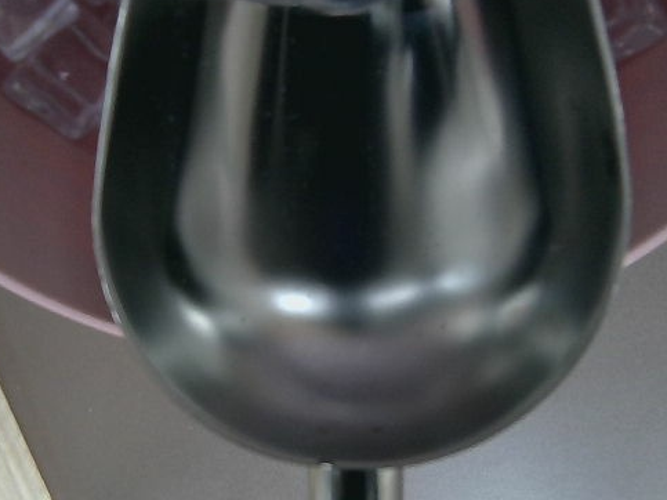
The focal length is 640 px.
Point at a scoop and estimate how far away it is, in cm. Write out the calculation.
Pixel: (362, 246)
Edges: (108, 301), (606, 301)
Apparent size = 606 - 108 = 498 px
True size ≈ 10.1 cm
Depth = focal length · true size / apparent size = 640 · 10.1 / 498 = 13.0 cm
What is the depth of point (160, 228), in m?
0.131
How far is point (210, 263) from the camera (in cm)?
13.1
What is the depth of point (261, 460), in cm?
31.0
